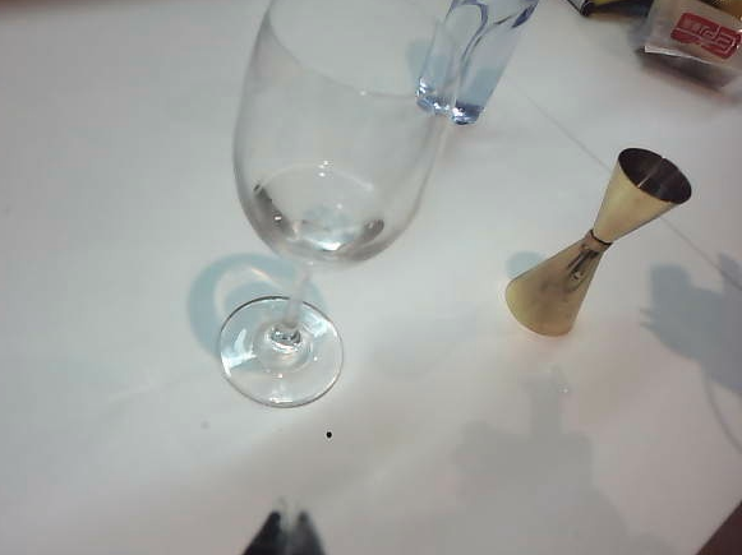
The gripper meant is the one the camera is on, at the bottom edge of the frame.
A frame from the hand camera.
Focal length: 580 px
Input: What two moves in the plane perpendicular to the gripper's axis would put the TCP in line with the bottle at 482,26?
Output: Right by 11.1 cm / up by 4.9 cm
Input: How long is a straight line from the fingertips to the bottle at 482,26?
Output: Around 44.6 cm
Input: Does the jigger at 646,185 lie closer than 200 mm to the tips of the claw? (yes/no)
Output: No
